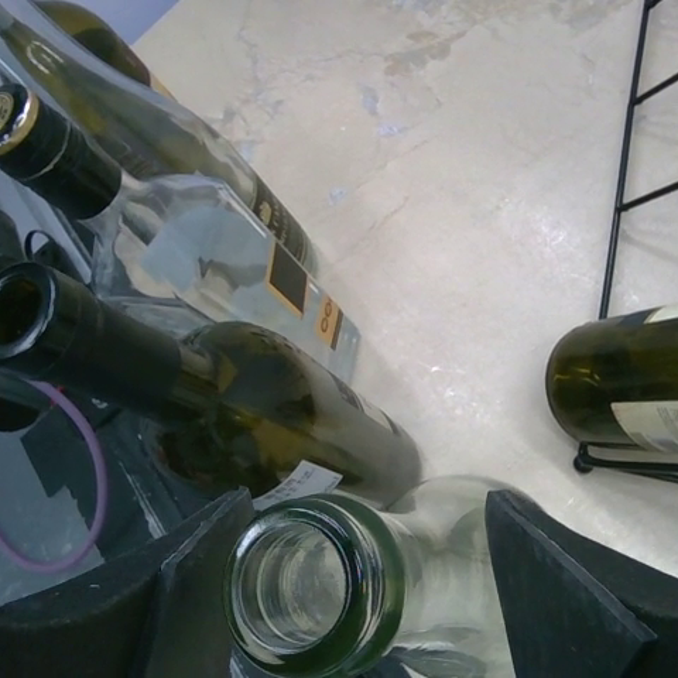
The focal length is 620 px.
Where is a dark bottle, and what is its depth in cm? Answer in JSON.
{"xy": [269, 430], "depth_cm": 23.2}
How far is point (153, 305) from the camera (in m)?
0.277
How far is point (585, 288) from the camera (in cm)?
41.2
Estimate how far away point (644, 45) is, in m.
0.458
